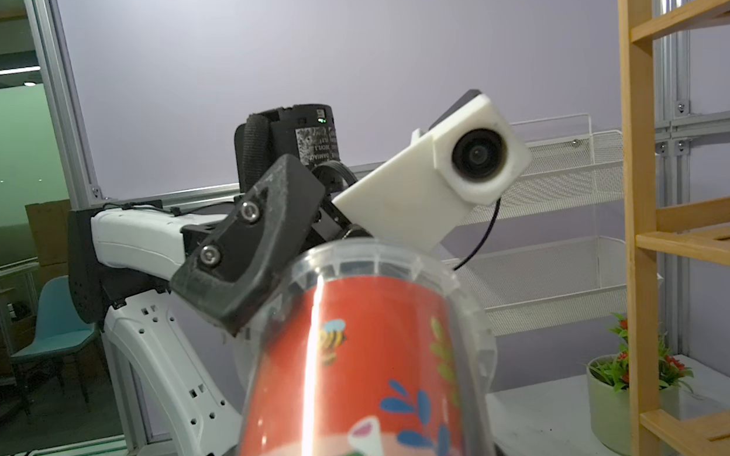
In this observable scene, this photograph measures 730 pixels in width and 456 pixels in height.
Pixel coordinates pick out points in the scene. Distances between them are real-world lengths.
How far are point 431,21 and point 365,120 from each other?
186 mm

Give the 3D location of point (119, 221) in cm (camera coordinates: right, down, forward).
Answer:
(-24.9, -0.5, 39.4)

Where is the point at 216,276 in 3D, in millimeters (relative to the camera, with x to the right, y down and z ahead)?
(-57, 17, 148)

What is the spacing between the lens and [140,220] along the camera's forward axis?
0.375 meters

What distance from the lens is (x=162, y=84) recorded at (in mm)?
636

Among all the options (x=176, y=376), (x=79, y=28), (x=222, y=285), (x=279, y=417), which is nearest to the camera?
(x=279, y=417)

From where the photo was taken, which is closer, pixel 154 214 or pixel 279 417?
pixel 279 417

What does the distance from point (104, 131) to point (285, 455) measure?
727 millimetres

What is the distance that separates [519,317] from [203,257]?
529 millimetres

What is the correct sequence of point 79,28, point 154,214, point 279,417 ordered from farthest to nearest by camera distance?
1. point 79,28
2. point 154,214
3. point 279,417

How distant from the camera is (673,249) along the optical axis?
0.277 metres

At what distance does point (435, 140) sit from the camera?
0.171 meters

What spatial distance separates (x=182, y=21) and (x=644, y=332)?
71.1 cm

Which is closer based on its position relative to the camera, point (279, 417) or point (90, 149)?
point (279, 417)

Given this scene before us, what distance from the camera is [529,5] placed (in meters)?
0.681

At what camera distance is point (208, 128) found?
0.650m

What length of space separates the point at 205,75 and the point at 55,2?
0.240 meters

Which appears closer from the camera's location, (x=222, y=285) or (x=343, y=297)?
(x=343, y=297)

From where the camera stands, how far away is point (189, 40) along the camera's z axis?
0.632 m

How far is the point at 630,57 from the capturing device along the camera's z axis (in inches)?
11.46

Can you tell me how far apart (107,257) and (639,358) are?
513 mm

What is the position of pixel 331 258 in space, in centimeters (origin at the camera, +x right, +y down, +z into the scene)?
(-0.8, 0.7, 9.7)

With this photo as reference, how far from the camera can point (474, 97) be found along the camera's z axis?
0.567ft
